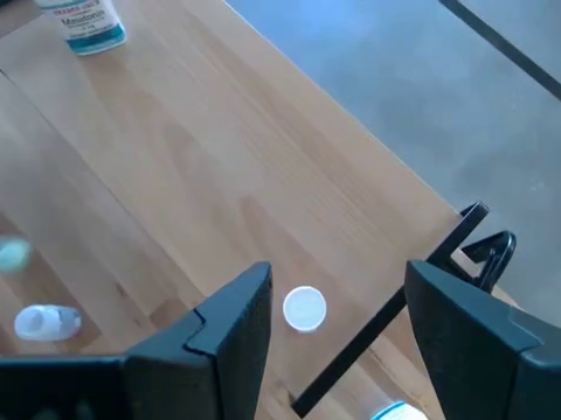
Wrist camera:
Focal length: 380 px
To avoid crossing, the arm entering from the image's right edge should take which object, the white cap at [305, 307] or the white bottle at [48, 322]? The white cap
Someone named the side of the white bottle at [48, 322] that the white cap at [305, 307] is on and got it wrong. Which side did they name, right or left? Left
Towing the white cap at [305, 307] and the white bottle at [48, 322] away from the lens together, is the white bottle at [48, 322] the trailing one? No
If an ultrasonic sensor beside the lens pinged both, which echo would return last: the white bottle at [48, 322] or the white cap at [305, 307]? The white bottle
